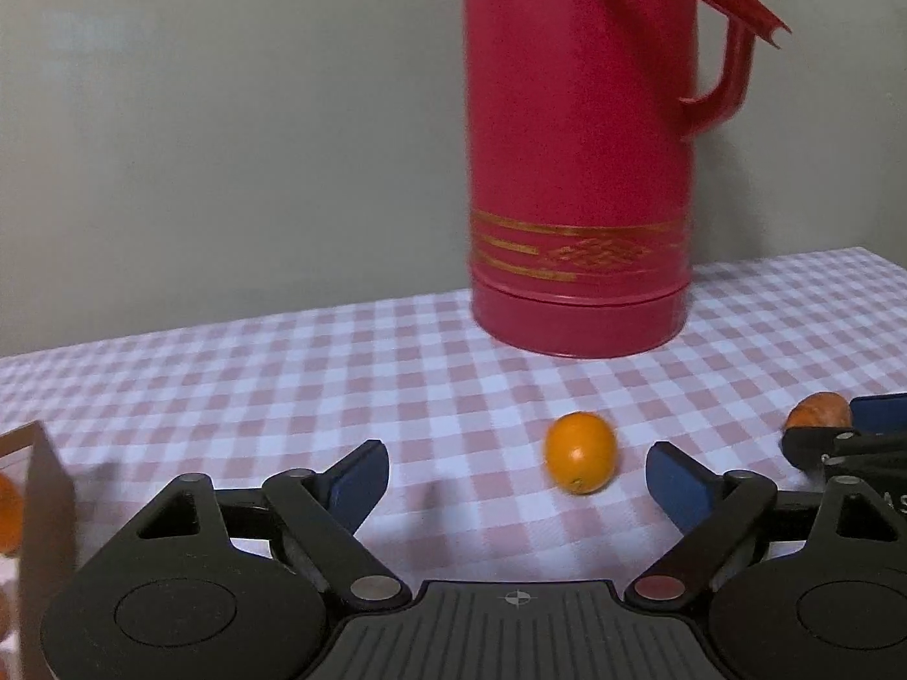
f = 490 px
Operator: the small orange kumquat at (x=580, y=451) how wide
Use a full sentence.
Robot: The small orange kumquat at (x=580, y=451) is roughly 3.0 cm across.
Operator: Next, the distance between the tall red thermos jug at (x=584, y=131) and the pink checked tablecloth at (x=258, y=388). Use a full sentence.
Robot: distance from the tall red thermos jug at (x=584, y=131) to the pink checked tablecloth at (x=258, y=388) is roughly 22.9 cm
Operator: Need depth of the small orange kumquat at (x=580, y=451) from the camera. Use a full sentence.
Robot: The estimated depth of the small orange kumquat at (x=580, y=451) from the camera is 17.8 cm.
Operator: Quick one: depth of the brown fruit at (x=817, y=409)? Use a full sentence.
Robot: As far as I can tell, the brown fruit at (x=817, y=409) is 18.8 cm from the camera.
